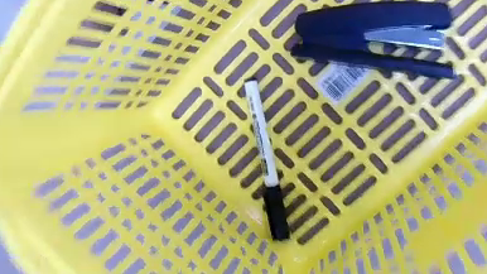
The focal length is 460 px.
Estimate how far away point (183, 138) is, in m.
0.374
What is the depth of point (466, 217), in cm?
25.9
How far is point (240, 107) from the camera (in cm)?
36.2
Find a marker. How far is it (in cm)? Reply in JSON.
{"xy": [273, 195], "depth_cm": 36.8}
